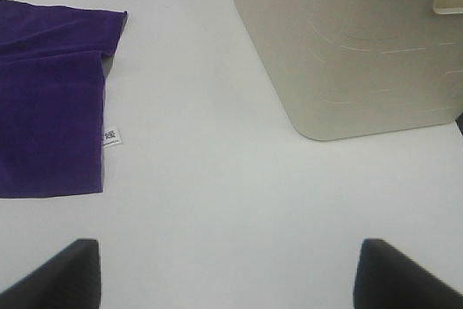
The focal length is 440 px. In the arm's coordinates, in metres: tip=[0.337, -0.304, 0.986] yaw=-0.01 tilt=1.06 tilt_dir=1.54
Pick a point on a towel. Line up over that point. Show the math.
Towel: pixel (23, 94)
Where the gripper would land: below the picture
Error right in the picture ≈ -0.207 m
Error up in the picture ≈ 0.307 m
Picture right, in the arm's axes = (cos(yaw), sin(yaw)) = (cos(-0.01), sin(-0.01)) = (1.000, -0.010)
Picture up, in the arm's axes = (-sin(yaw), cos(yaw)) = (0.010, 1.000)
Move = error right * picture right + error up * picture up = -0.207 * (1.000, -0.010) + 0.307 * (0.010, 1.000) = (-0.204, 0.309) m
New position = tip + move = (0.337, -0.304) + (-0.204, 0.309) = (0.133, 0.005) m
Length of the move = sqrt((-0.204)^2 + 0.309^2) = 0.370 m
Already lined up (within 0.02 m)? 0.370 >= 0.02, so no
